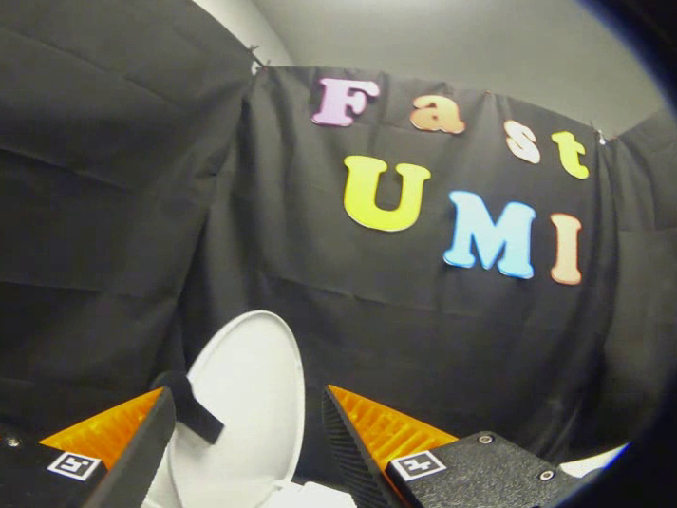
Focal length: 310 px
**What's the depth to point 361,235? (in centimetres) Answer in a sentence.**
From where the picture was taken, point 361,235 is about 111.0 centimeters away.

**What depth does the camera see point 282,134 at? (in centimetres) Answer in a sentence.**
In this image, the depth of point 282,134 is roughly 120.8 centimeters.

**Say which is more distant from the camera: point 33,305 or point 230,141. Answer in a sentence.**
Comparing point 33,305 with point 230,141, the object at greater depth is point 230,141.

**What's the camera's distance to point 281,293? (in centimetres) Answer in a sentence.**
Relative to the camera, point 281,293 sits at a depth of 108.1 centimeters.

**how far away is point 282,134 from point 351,248
(in centimetres) Answer in a sentence.**
Point 351,248 and point 282,134 are 62.2 centimeters apart.

